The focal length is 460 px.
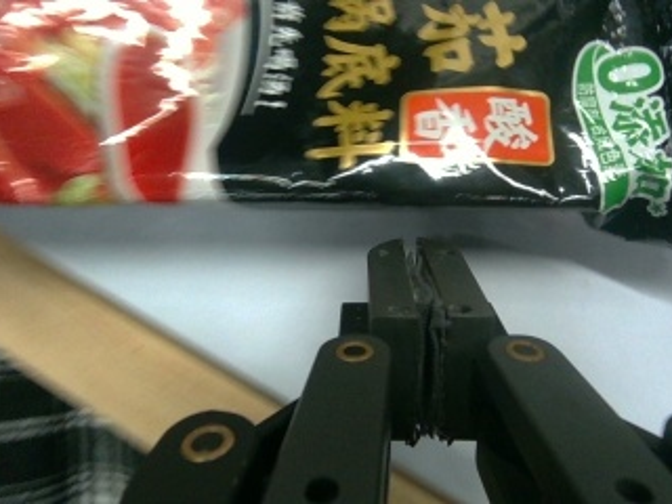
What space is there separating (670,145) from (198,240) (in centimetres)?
12.9

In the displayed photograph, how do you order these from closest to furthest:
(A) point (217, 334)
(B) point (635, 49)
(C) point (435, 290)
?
(C) point (435, 290)
(B) point (635, 49)
(A) point (217, 334)

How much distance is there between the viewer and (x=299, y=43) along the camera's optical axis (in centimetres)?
11.4

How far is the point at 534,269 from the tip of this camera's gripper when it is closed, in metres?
0.044

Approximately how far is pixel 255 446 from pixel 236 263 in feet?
0.291

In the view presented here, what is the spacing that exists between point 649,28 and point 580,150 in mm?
36

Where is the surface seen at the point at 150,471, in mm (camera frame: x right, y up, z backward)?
(-21, -24, -52)

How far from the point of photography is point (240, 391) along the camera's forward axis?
14.0 cm

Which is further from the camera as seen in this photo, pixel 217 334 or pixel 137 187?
pixel 217 334

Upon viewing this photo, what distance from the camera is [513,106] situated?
0.102 m

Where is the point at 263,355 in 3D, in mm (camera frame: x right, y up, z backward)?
(-21, -30, -136)

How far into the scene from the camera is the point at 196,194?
0.108 metres

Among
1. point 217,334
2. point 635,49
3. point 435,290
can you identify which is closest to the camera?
point 435,290

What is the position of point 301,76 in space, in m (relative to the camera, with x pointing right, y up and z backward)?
(-0.008, 0.043, -0.112)

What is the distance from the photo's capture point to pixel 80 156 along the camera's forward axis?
0.363ft

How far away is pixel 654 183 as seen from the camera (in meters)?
0.100

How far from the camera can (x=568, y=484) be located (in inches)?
1.78

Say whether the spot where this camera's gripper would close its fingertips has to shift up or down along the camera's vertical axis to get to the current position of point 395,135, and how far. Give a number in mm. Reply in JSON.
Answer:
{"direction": "up", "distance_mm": 33}

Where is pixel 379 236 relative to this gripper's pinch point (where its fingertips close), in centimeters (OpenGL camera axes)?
(-0.4, 1.1, -2.8)

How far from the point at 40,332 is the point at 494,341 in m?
0.145

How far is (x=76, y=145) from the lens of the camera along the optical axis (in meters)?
0.111

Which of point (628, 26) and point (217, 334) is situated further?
point (217, 334)

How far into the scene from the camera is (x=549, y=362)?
0.066 meters

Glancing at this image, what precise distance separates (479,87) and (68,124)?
0.097 m

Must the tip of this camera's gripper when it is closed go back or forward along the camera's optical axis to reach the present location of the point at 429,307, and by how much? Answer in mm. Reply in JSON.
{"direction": "back", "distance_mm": 32}

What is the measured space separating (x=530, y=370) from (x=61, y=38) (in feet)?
0.415

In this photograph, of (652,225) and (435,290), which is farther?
(652,225)
